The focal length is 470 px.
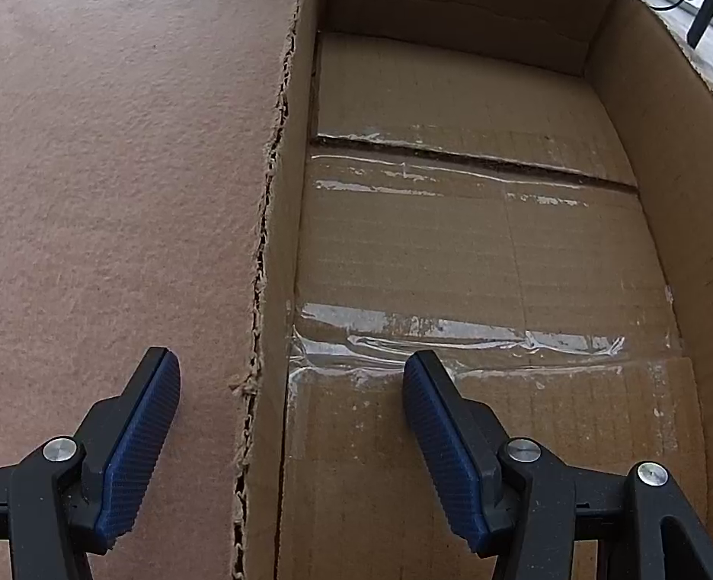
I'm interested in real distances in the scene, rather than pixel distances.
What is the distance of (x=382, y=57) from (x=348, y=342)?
0.452 feet

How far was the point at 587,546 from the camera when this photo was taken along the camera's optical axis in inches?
4.76

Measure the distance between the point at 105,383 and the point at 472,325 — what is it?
0.373 feet

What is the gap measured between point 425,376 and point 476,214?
0.078 m

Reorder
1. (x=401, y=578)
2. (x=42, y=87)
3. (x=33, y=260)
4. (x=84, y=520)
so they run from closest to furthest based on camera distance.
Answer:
(x=84, y=520) < (x=401, y=578) < (x=33, y=260) < (x=42, y=87)

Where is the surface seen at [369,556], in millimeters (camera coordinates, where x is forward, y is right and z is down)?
(111, 6, 71)

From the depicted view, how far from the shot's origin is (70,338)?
125 millimetres

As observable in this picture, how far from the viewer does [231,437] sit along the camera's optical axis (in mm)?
124

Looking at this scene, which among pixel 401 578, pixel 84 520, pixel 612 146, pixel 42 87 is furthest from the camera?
pixel 612 146

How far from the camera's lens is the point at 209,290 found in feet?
0.464

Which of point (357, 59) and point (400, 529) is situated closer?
point (400, 529)

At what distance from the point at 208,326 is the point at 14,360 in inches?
2.55

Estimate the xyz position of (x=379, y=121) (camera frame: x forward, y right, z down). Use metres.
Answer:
(0.179, 0.010, -0.067)

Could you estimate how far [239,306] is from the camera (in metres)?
0.141

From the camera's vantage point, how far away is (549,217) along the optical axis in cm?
17.4

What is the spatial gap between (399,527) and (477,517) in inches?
1.94

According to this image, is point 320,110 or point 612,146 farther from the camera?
point 612,146

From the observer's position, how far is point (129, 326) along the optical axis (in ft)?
0.429

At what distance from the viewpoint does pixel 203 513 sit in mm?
113

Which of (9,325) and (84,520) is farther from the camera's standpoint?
(9,325)

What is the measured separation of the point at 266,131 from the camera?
175 millimetres

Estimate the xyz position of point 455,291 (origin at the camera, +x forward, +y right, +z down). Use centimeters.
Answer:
(15.2, 3.2, 0.1)

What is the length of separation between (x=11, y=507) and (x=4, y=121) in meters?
0.179
